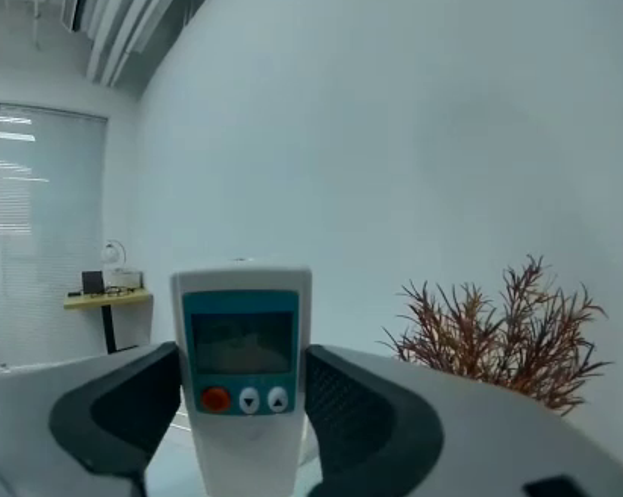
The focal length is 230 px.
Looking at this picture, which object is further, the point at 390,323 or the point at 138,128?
the point at 138,128

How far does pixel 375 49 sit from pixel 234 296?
2.158 feet

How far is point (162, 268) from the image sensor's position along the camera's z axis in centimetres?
117.9

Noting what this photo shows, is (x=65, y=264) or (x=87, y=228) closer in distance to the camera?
(x=65, y=264)

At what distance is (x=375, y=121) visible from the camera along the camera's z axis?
0.49m

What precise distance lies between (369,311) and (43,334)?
7.575 feet

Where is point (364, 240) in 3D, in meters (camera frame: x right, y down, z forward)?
(0.118, -0.018, 0.524)

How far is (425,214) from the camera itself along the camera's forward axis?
1.481 ft

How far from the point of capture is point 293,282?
3.23 inches

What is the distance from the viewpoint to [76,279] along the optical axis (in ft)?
4.07

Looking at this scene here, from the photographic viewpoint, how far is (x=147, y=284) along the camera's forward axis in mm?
1386

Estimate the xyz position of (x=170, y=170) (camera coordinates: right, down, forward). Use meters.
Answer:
(-0.797, -0.456, 1.099)

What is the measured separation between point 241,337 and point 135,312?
82.23 inches

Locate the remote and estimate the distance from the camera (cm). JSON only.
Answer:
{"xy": [243, 435], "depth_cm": 8.9}

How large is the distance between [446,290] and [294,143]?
1.683 feet

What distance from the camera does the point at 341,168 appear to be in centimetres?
54.3

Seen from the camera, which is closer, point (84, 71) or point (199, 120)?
point (199, 120)

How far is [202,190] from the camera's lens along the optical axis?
2.928 feet
